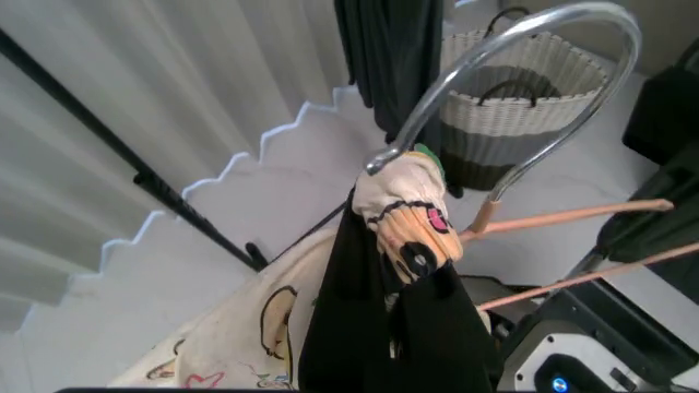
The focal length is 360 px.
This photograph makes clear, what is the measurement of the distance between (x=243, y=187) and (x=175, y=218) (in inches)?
11.99

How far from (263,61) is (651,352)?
1.31 m

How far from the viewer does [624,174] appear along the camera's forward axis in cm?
126.1

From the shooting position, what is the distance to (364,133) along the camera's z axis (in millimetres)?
1540

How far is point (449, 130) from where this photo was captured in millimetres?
1098

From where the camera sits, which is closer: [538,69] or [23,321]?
[538,69]

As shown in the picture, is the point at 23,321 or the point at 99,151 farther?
the point at 23,321

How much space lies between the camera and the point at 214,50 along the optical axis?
3.860 feet

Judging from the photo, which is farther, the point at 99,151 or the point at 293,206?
the point at 293,206

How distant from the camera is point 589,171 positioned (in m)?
1.28

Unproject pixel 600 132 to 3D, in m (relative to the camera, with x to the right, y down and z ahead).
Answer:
(0.969, -0.254, 1.348)

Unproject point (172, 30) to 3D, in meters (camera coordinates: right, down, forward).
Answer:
(-0.526, -0.506, 1.051)

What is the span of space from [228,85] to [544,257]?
49.32 inches

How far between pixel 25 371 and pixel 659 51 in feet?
8.71

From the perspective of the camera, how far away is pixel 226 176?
1545mm

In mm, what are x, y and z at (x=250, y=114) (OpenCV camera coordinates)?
(-399, -349, 1459)

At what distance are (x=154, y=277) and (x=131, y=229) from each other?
0.770 feet

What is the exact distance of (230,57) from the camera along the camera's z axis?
48.55 inches

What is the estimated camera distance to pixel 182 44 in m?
1.10

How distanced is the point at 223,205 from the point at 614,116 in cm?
160.3

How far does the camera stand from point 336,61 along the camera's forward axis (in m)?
1.52
